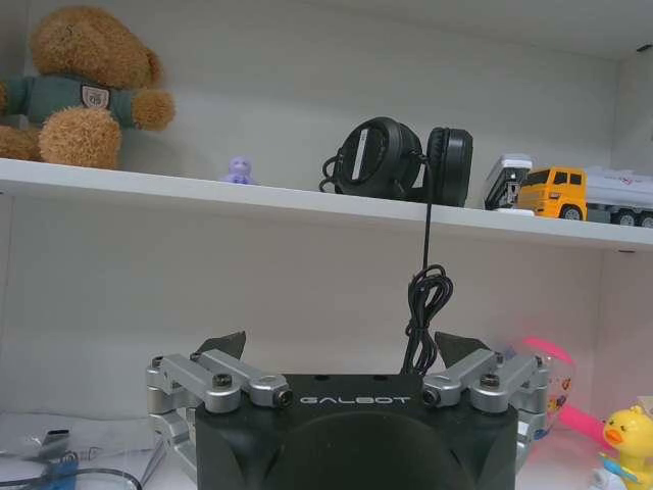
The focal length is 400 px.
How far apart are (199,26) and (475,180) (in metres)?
0.497

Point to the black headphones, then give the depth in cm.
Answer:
(403,157), 41.9 cm

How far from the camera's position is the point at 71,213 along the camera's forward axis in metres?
0.561

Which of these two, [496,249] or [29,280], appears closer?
[29,280]

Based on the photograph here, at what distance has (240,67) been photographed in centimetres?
59.9

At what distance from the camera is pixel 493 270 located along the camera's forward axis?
67.5cm

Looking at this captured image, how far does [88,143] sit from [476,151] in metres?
0.568

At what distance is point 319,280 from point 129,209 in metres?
0.299

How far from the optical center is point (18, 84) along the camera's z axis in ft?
1.534

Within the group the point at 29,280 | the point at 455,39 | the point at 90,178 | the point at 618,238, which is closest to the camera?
the point at 90,178

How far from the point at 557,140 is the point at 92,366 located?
0.837 metres

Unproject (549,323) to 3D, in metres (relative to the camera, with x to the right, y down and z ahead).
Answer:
(0.396, 0.132, 0.695)

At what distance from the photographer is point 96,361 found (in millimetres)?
571

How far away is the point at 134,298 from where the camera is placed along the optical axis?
578mm

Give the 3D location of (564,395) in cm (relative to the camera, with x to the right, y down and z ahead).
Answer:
(36.2, 22.2, 59.4)

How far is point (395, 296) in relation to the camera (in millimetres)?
646

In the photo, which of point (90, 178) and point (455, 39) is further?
point (455, 39)

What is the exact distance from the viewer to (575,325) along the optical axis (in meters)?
0.705
